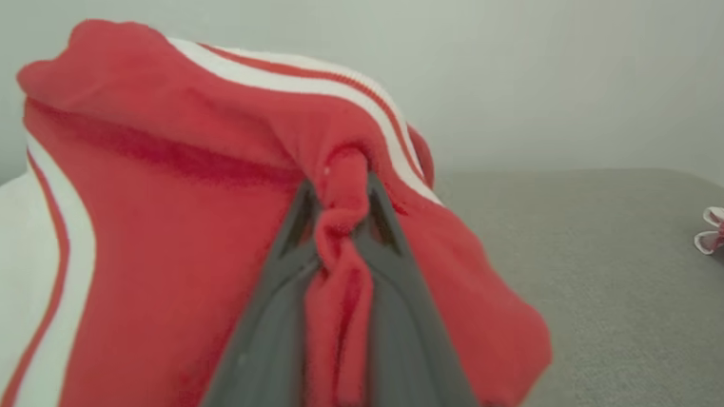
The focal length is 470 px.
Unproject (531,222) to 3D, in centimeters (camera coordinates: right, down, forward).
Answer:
(14.9, 1.6, 41.6)

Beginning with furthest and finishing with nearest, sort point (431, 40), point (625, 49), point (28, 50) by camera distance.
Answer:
point (625, 49)
point (431, 40)
point (28, 50)

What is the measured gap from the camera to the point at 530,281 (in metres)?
0.345

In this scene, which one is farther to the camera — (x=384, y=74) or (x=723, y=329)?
(x=384, y=74)

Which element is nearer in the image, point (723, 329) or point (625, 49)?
point (723, 329)

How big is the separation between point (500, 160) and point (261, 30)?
38.3 cm

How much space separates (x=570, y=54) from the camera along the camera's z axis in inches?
23.40

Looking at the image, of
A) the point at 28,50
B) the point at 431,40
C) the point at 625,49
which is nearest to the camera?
the point at 28,50

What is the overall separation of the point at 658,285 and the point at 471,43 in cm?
32.2

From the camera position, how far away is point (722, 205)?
0.545m

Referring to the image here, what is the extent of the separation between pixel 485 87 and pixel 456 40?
0.081m

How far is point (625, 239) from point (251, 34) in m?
0.406

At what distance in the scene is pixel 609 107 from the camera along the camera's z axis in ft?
2.202

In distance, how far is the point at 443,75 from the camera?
55.5 cm

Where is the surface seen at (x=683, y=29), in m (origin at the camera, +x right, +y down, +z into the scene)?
(0.442, -0.240, 0.629)

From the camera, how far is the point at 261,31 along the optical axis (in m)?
0.457

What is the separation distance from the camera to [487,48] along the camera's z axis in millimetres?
550

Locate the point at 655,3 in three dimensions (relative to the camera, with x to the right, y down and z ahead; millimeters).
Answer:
(380, -259, 589)

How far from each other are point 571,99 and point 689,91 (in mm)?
219

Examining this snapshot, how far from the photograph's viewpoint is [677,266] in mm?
403

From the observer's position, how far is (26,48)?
1.301ft

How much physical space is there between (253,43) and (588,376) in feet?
1.332

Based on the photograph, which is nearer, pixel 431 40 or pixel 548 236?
pixel 548 236
